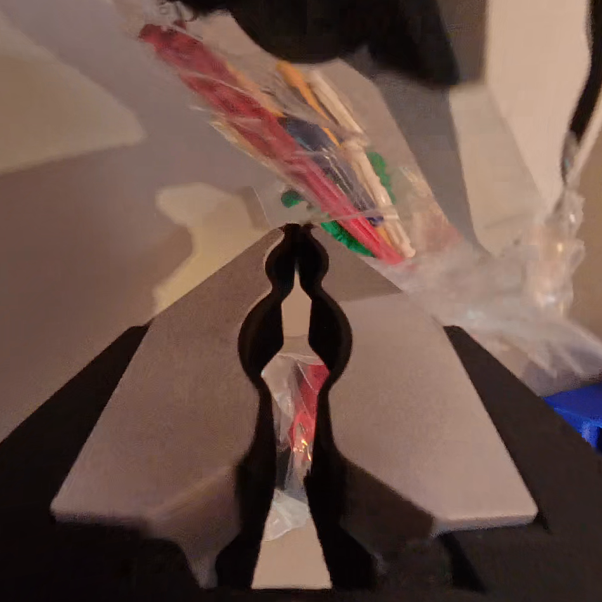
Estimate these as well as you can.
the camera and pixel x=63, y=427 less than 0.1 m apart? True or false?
true
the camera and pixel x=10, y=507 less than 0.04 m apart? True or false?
false
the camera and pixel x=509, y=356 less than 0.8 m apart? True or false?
true
